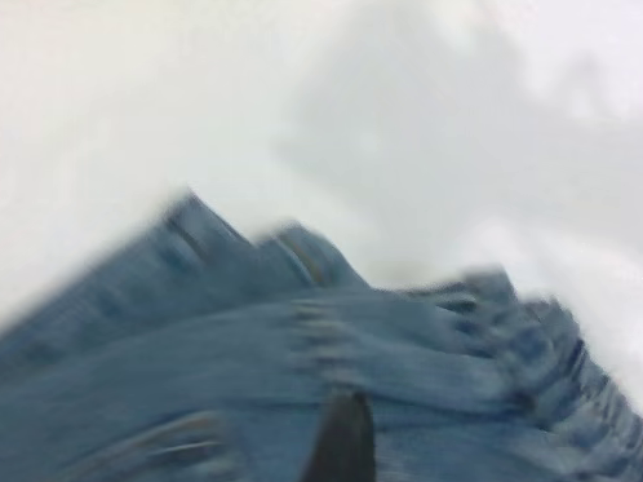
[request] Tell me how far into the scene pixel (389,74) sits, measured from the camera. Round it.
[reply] It's 32 cm away.
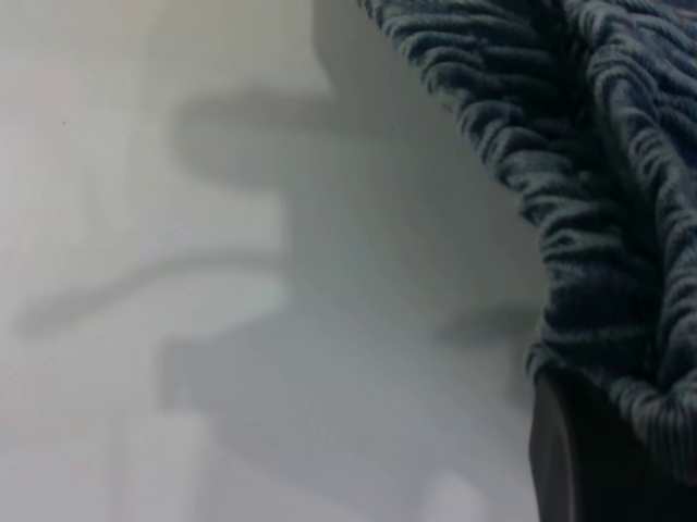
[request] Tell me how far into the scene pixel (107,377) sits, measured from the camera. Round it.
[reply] It's 19 cm away.
